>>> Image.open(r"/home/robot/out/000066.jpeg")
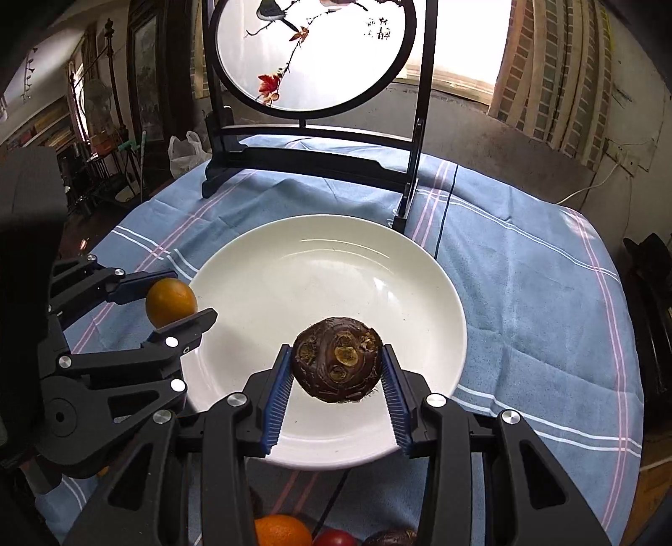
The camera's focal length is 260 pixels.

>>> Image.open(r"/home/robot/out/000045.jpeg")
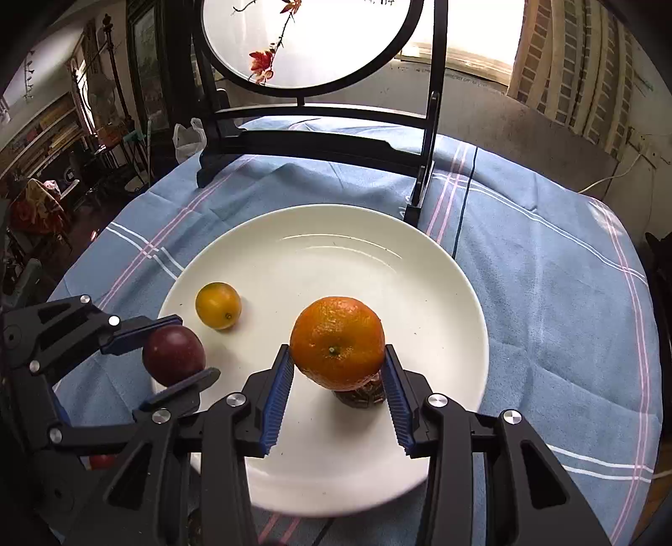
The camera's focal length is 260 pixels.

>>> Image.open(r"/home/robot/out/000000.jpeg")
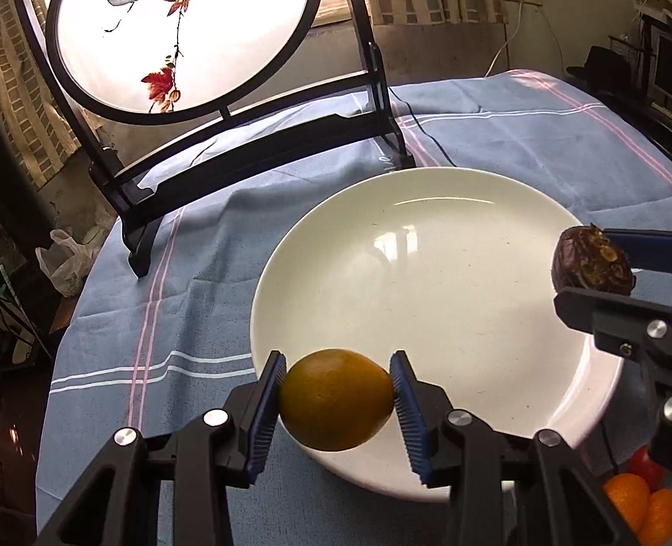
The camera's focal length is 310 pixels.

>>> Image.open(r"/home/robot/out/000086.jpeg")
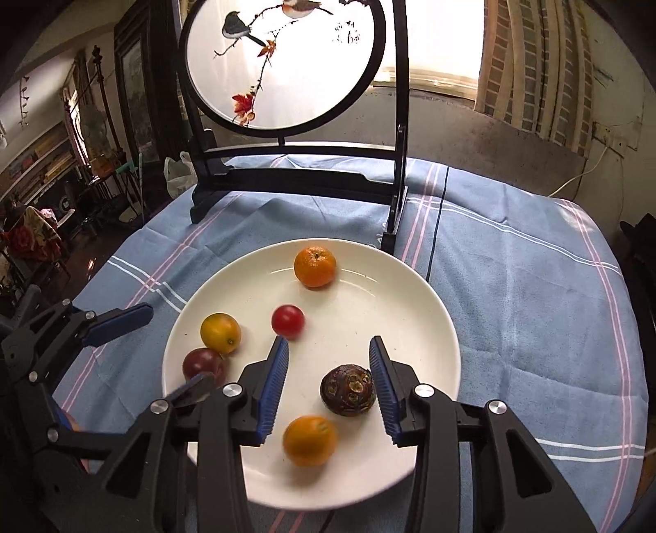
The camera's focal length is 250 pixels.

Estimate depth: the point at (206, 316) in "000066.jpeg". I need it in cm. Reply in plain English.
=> Close to 14.9 cm.
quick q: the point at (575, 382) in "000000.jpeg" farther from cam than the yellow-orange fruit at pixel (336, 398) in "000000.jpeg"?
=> Yep.
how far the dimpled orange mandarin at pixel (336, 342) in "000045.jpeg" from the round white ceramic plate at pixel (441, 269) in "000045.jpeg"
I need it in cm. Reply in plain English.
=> Roughly 13.9 cm in a straight line.
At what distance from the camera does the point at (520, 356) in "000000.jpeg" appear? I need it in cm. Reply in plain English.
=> The depth is 16.5 cm.
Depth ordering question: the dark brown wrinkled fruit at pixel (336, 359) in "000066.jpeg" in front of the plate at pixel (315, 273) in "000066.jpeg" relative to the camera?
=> Yep.
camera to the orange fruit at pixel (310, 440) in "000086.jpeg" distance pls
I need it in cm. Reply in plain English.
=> The depth is 12.8 cm.
